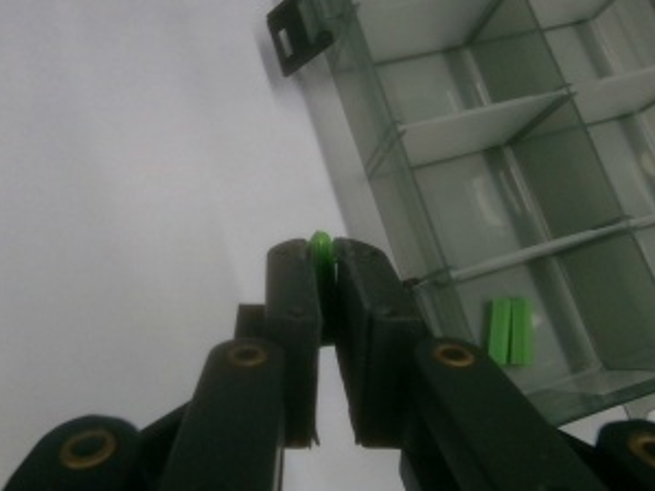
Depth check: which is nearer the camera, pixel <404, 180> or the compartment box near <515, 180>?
Pixel <404, 180>.

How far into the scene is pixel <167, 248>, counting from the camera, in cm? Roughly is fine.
About 17 cm.

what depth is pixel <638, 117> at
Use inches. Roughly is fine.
About 8 in.

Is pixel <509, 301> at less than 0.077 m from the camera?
No.

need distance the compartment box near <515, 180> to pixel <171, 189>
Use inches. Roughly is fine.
About 5 in.

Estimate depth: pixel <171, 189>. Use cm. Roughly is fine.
About 18 cm.

